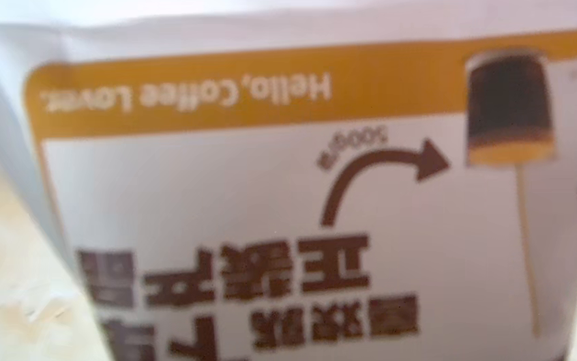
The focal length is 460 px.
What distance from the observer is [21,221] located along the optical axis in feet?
0.715

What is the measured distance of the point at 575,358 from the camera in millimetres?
162

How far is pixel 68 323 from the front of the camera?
23.1cm

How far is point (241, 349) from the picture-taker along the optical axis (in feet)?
0.200
